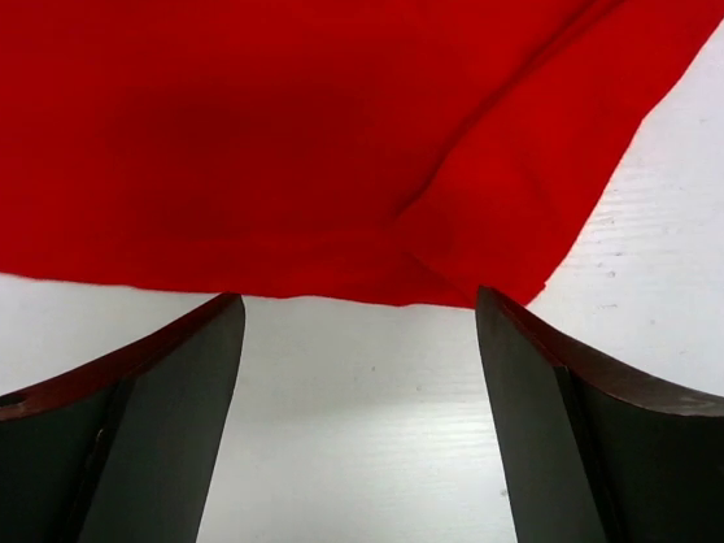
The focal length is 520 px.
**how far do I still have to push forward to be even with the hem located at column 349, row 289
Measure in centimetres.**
approx. 2 cm

